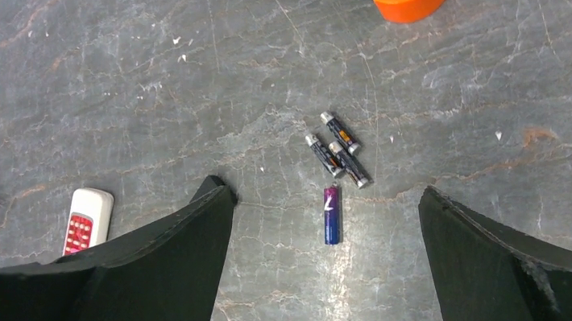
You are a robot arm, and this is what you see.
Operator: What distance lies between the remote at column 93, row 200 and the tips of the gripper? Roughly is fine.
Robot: 14 inches
